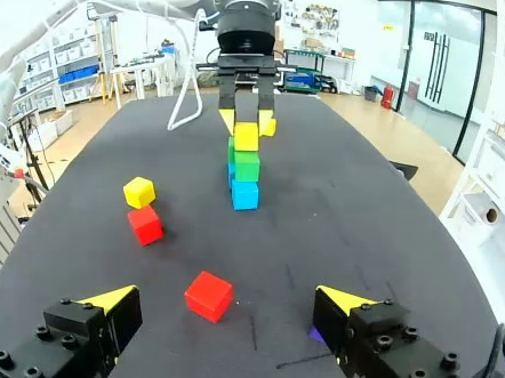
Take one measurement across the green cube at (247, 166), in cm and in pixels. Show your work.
Physical size ≈ 3.7 cm
Opposite edges: (247, 152), (247, 181)
Size in the image = 181 − 152 = 29 px
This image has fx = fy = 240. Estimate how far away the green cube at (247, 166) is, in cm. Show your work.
Depth = focal length × physical size / size in the image = 240 × 3.7 / 29 = 30.6 cm
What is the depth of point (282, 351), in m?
0.18
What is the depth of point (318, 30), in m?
3.60
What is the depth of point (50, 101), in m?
3.41
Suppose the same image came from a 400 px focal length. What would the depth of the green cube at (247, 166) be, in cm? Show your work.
Depth = focal length × physical size / size in the image = 400 × 3.7 / 29 = 51.0 cm
